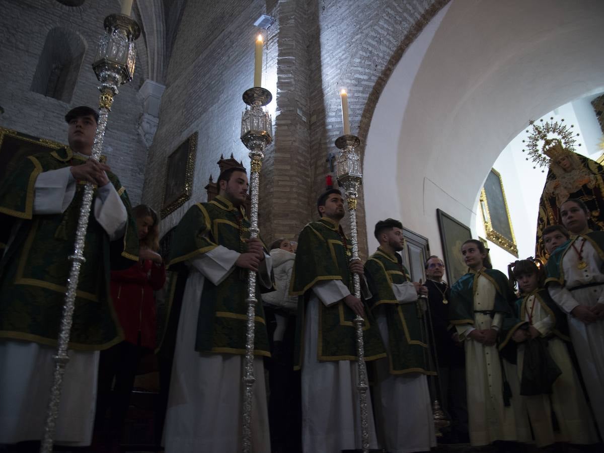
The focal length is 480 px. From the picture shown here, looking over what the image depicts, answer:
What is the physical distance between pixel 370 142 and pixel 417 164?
1.01m

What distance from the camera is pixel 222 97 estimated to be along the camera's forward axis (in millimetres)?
8314

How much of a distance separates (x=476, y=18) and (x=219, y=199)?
481 centimetres

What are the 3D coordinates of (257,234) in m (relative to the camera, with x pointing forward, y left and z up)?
(2.88, 0.27, -0.05)

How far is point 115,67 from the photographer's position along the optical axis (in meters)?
2.29

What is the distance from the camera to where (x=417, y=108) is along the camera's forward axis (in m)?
6.50

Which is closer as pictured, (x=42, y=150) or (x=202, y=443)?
(x=202, y=443)

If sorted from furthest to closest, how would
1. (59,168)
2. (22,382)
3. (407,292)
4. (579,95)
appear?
(579,95)
(407,292)
(59,168)
(22,382)

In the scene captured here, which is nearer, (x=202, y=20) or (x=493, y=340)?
(x=493, y=340)

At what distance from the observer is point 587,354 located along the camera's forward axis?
3217 mm

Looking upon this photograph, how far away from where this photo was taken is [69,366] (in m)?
2.07

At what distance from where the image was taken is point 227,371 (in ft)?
8.43

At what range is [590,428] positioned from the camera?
328 centimetres

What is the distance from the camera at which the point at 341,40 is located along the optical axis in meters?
6.75

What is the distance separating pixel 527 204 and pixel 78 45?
11742 millimetres

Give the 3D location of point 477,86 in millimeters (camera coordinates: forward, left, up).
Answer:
(6964, -2553, 2028)

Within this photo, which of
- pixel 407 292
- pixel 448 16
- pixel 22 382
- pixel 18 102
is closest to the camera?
pixel 22 382

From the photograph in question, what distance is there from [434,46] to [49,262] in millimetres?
5553

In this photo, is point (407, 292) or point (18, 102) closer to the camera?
point (407, 292)

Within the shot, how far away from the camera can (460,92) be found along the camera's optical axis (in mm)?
6814

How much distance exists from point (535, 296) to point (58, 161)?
133 inches

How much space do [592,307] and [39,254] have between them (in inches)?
130

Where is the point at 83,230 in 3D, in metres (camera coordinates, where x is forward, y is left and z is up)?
(2.03, 0.93, -0.02)
